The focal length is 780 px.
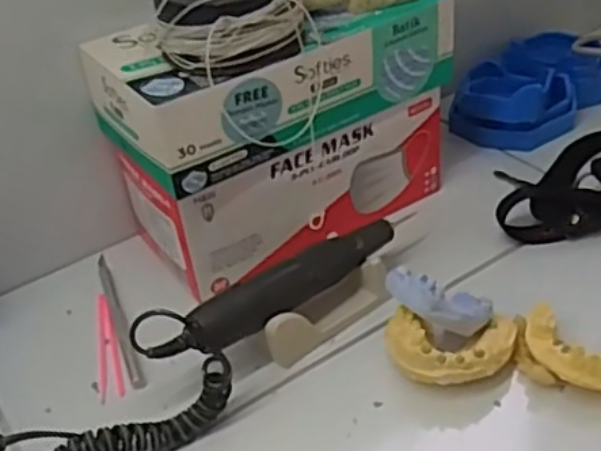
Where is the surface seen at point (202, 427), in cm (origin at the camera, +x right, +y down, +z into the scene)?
(-5.1, 10.6, 41.1)

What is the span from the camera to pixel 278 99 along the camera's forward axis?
0.443 metres

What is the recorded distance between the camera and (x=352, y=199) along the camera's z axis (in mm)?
517

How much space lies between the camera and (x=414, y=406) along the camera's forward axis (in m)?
0.410

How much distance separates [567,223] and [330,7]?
0.679ft

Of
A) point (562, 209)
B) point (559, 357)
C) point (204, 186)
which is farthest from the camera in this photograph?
point (562, 209)

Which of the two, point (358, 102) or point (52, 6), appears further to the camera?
point (52, 6)

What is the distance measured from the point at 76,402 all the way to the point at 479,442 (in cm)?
22.3

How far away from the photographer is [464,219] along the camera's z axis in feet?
1.751

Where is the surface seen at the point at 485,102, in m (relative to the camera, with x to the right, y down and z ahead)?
(0.139, -0.092, 0.580)

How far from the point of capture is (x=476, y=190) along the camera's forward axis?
55.8 cm

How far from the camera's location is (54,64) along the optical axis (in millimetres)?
548

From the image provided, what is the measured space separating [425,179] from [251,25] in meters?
0.191

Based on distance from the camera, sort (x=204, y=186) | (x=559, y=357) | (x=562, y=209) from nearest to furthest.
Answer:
1. (x=559, y=357)
2. (x=204, y=186)
3. (x=562, y=209)

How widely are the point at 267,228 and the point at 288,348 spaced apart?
0.271 ft

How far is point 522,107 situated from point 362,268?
189 millimetres

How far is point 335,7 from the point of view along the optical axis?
19.03 inches

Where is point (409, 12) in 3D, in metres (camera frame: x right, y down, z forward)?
(0.066, -0.129, 0.473)

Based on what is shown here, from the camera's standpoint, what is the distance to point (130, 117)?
0.440m

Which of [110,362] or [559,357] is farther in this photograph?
[110,362]

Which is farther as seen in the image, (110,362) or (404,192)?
(404,192)

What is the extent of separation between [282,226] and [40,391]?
17.4 cm

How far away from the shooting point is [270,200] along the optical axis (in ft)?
1.584
